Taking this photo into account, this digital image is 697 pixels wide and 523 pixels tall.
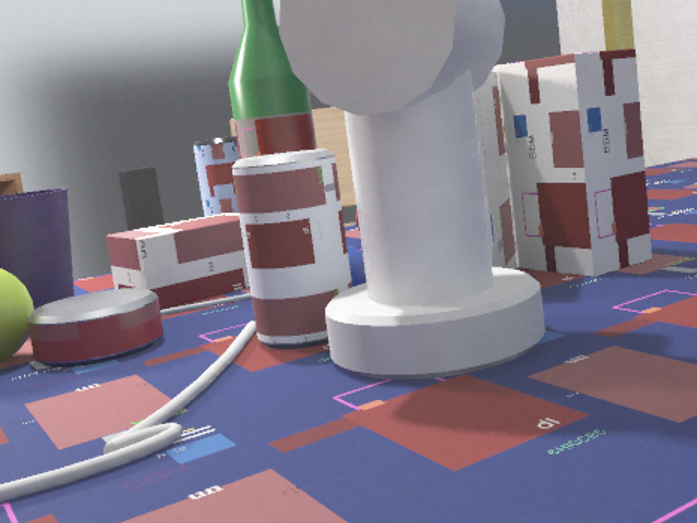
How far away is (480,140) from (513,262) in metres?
0.134

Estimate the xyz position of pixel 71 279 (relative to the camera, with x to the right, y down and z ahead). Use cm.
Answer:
(-22.6, 1.4, 73.7)

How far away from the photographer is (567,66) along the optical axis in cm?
61.1

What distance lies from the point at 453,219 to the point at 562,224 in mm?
214

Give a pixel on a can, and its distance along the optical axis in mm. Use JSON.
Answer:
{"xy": [293, 243], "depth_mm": 536}

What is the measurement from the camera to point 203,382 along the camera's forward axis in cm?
48.9

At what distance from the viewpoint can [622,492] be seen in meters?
0.296

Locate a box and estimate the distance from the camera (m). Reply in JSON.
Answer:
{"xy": [576, 162], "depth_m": 0.622}

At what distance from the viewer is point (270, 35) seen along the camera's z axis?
820 mm

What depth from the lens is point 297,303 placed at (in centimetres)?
54.2

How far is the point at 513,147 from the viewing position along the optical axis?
67.9cm

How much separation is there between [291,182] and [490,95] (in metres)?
0.198

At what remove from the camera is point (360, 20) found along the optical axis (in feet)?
1.422

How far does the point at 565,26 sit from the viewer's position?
89.49 inches

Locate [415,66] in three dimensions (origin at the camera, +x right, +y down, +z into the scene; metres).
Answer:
(0.034, -0.099, 0.427)
